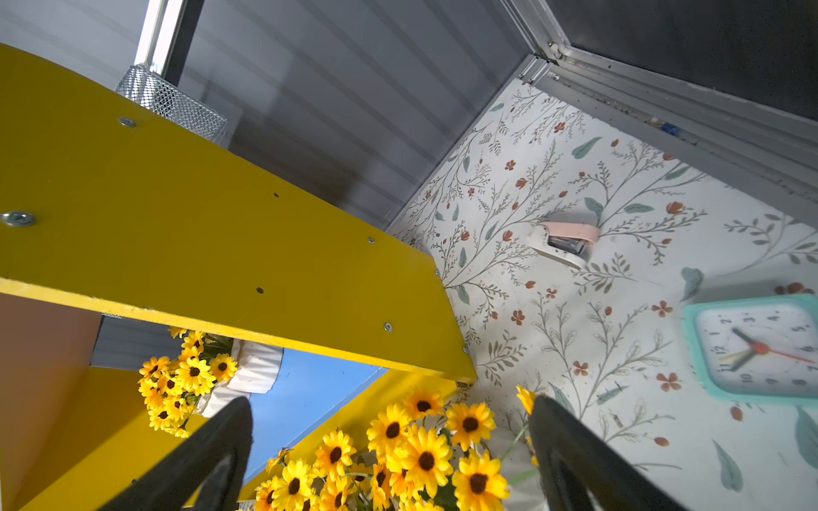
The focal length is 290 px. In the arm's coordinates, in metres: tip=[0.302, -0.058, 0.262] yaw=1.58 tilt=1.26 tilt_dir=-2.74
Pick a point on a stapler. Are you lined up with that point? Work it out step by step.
Stapler: pixel (565, 242)
Where the gripper would land if lowered straight down: (636, 447)
Gap right in the picture: about 0.012 m (measured in the arm's xy plane; from this camera angle, the point appears left of the landing spot)
Gap up in the picture: about 0.171 m
Picture right, in the arm's axes = (cos(yaw), sin(yaw)) = (cos(1.58), sin(1.58)) = (-0.009, 1.000)
Picture up, in the arm's axes = (-sin(yaw), cos(yaw)) = (-1.000, -0.009)
Move = gap right * picture right + gap up * picture up = 0.012 * (-0.009, 1.000) + 0.171 * (-1.000, -0.009) = (-0.171, 0.010) m
New position = tip + move = (0.302, -0.058) + (-0.171, 0.010) = (0.131, -0.048) m
Length of the move = sqrt((-0.171)^2 + 0.010^2) = 0.171 m
Lined up (within 0.02 m)? 0.171 >= 0.02, so no
